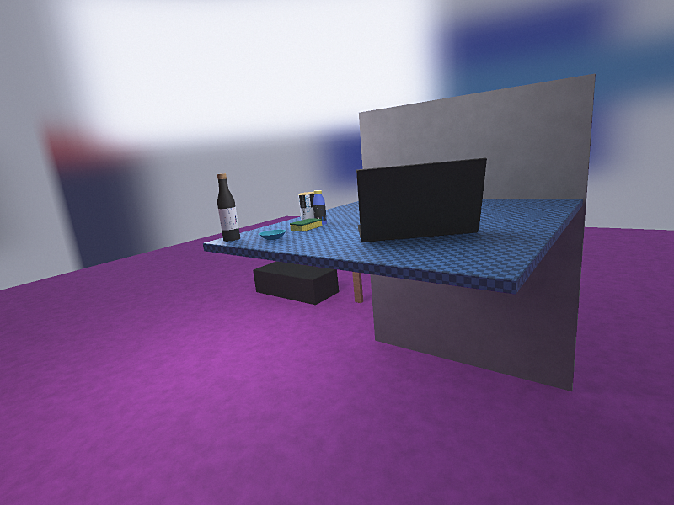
### Check which of the surface at [586, 457] and the surface at [469, 197] is farther from the camera.
The surface at [586, 457]

### Check which of the surface at [360, 210] and the can seen at [307, 204] is farther from the camera.
The can seen at [307, 204]

### Check which of the bottle seen at [227, 211] and the surface at [478, 362] is farther from the camera.
The surface at [478, 362]

### Check which of the surface at [509, 218] and the surface at [350, 219] is farther from the camera.
The surface at [350, 219]

### Check which of the sponge seen at [306, 225] and the surface at [553, 340] is farther from the camera.
The surface at [553, 340]

### How far would I have to move to get from the surface at [469, 197] to the sponge seen at [306, 225] in a straight line?
Around 0.58 m

